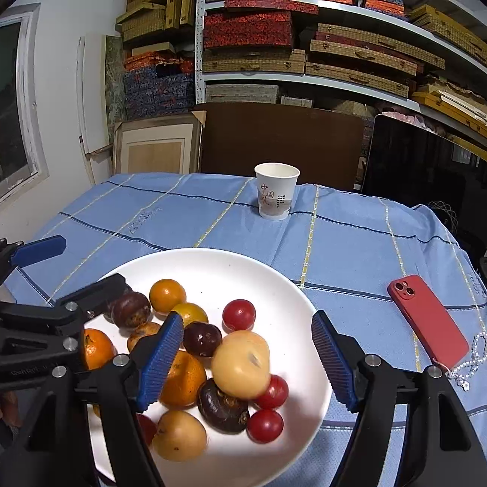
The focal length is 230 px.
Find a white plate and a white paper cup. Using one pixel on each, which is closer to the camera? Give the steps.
White plate: pixel (214, 278), depth ≈ 26.0 cm
White paper cup: pixel (277, 180), depth ≈ 33.3 cm
Depths: 26.0 < 33.3
Answer: white plate
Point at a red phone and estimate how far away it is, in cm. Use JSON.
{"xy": [414, 288], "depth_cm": 25.7}
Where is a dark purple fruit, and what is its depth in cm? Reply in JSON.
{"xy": [202, 340], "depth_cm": 16.1}
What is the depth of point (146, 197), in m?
0.451
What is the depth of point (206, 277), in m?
0.261
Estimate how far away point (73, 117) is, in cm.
86.9
